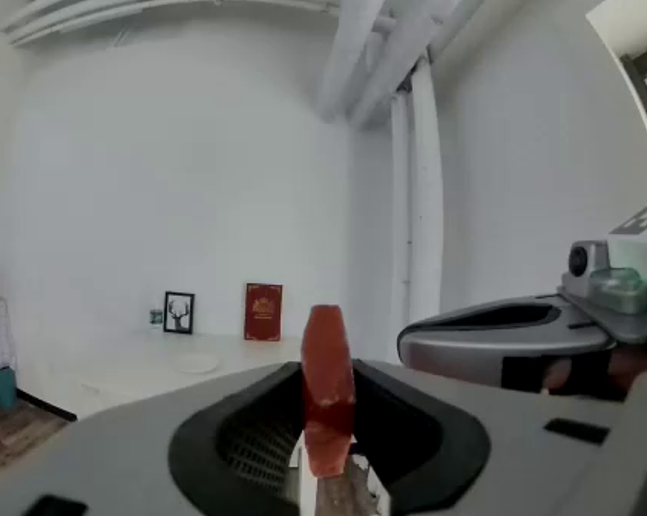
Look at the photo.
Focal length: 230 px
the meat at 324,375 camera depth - 9.3 cm
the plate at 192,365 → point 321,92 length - 133.2 cm
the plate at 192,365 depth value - 69.0 cm
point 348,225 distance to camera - 120.6 cm
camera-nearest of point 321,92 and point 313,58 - Point 321,92
